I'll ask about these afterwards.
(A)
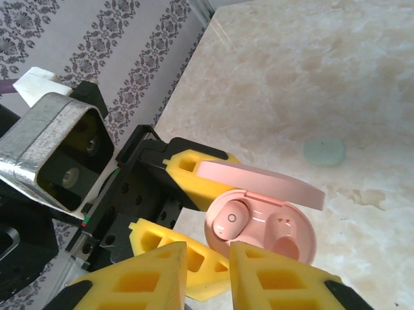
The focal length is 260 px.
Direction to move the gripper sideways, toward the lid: right.
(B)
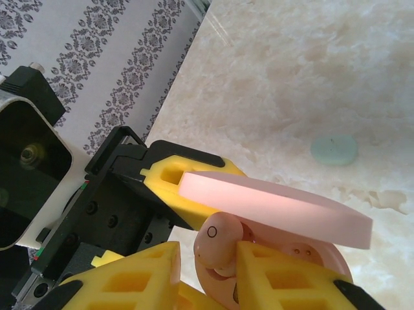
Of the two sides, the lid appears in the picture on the right.
